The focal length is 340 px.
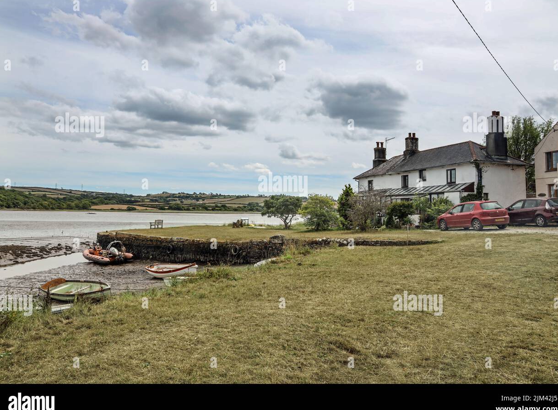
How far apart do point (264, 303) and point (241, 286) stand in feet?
8.26

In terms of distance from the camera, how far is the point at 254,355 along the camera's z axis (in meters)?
5.53

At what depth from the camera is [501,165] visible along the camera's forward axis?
31491 millimetres

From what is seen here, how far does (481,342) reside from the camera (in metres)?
5.75

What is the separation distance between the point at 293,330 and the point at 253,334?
78 cm

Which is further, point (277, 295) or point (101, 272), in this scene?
point (101, 272)

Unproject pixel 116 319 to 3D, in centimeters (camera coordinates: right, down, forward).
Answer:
(-377, 265, 799)

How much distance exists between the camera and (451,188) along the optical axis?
31.5m

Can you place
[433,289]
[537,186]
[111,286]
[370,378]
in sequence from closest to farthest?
[370,378]
[433,289]
[111,286]
[537,186]

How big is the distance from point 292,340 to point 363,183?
134ft

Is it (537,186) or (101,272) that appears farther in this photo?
(537,186)

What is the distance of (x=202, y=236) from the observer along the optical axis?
33.8m

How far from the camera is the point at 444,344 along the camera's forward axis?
5.79 meters

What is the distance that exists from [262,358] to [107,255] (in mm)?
29676

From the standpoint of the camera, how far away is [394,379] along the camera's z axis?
4.69 m

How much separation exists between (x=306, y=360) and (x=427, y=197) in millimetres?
29322

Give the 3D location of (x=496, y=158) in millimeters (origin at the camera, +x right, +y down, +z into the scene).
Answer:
(20344, -4326, 31839)

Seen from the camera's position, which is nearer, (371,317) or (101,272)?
(371,317)

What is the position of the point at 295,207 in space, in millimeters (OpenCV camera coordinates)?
(1899, 299, 39230)

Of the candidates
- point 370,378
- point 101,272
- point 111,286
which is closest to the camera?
point 370,378

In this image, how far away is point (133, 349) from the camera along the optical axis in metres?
6.03

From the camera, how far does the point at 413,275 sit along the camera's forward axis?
36.1 feet
